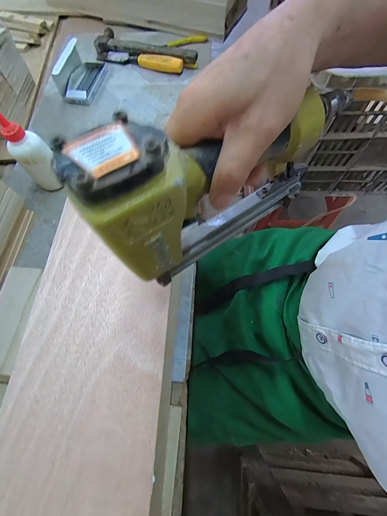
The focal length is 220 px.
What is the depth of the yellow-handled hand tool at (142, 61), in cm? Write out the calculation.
Edge pixels: (106, 56), (183, 67)
Real size across the line of sight ~ 19.0 cm
Size in pixels = sqrt((183 - 106)**2 + (67 - 56)**2) = 78 px
Distance = focal length * real size / size in pixels = 220 * 19.0 / 78 = 53.6 cm
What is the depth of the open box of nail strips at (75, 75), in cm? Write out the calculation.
Edge pixels: (73, 37), (88, 105)
Real size across the line of sight ~ 16.1 cm
Size in pixels = sqrt((88 - 73)**2 + (105 - 37)**2) = 70 px
Distance = focal length * real size / size in pixels = 220 * 16.1 / 70 = 50.6 cm
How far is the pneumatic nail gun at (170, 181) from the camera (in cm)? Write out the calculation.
Edge pixels: (51, 140), (347, 103)
Real size across the line of sight ~ 25.1 cm
Size in pixels = sqrt((347 - 51)**2 + (140 - 103)**2) = 298 px
Distance = focal length * real size / size in pixels = 220 * 25.1 / 298 = 18.5 cm
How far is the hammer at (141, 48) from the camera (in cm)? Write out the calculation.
Edge pixels: (94, 46), (196, 51)
Real size across the line of sight ~ 25.0 cm
Size in pixels = sqrt((196 - 94)**2 + (51 - 46)**2) = 102 px
Distance = focal length * real size / size in pixels = 220 * 25.0 / 102 = 53.9 cm
